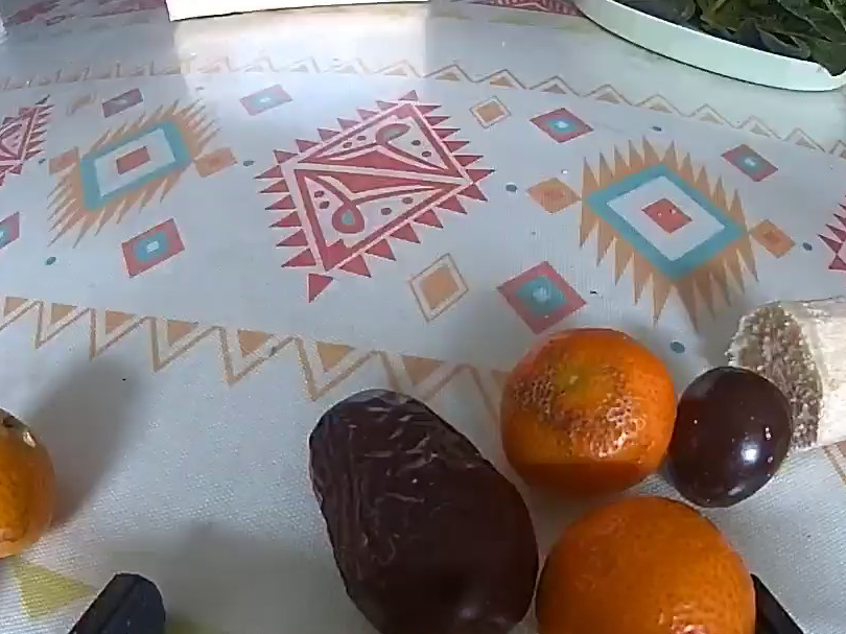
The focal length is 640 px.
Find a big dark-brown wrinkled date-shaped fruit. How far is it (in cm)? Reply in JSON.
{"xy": [430, 530], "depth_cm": 9.6}
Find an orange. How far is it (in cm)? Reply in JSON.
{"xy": [645, 595], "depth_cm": 8.4}
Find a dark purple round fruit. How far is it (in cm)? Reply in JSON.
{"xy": [732, 430], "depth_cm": 10.8}
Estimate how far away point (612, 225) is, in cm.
18.1
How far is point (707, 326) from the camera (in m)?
0.158
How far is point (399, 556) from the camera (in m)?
0.095
